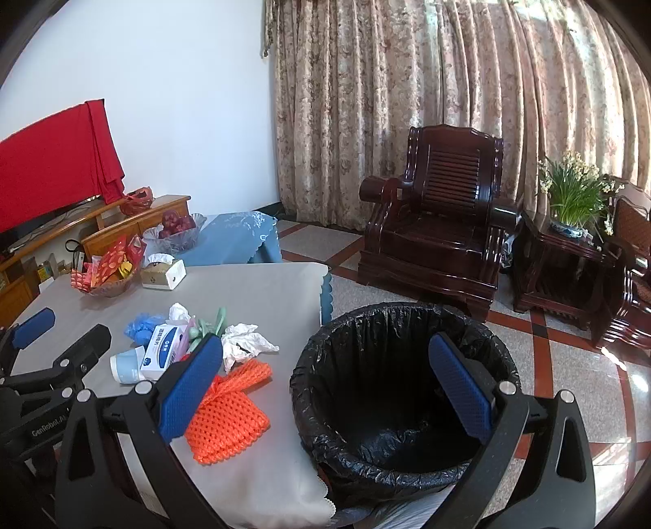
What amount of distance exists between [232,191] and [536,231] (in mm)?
2475

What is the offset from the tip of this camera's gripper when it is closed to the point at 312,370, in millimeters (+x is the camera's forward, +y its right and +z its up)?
(201, -22, -111)

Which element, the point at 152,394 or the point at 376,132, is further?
the point at 376,132

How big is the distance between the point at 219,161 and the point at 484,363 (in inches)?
94.56

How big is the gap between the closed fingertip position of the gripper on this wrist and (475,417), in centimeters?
8.5

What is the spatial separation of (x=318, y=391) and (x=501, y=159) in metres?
1.671

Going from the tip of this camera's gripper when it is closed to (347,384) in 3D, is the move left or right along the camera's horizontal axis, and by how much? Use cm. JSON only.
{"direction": "right", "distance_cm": 3.7}

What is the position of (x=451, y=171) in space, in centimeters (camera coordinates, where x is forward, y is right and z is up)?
(146.9, 84.8, 64.5)

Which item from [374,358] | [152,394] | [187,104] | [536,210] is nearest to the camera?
[152,394]

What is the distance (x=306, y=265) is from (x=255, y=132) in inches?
87.20

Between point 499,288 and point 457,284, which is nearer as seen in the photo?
point 457,284

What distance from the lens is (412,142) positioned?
1525mm

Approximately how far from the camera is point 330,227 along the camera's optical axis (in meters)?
2.402

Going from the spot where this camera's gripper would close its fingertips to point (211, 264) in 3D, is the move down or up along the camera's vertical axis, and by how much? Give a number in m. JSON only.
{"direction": "up", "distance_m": 0.041}

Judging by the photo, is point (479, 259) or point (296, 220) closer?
point (479, 259)

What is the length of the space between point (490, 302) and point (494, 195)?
737mm

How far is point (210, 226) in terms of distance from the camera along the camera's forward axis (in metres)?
1.021

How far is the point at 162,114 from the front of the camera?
4.528 feet

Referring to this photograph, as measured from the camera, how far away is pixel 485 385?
2.61 inches

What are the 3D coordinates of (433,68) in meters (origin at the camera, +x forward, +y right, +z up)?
(1.322, 0.807, 1.501)

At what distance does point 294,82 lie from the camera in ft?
6.608

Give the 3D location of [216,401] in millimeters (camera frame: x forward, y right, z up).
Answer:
(268, -145, -176)

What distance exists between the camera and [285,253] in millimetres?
1927

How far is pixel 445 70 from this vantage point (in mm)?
1241

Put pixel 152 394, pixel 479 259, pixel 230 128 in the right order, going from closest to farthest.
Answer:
pixel 152 394 < pixel 479 259 < pixel 230 128

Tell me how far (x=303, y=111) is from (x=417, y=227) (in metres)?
1.575

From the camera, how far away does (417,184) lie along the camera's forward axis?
160.6cm
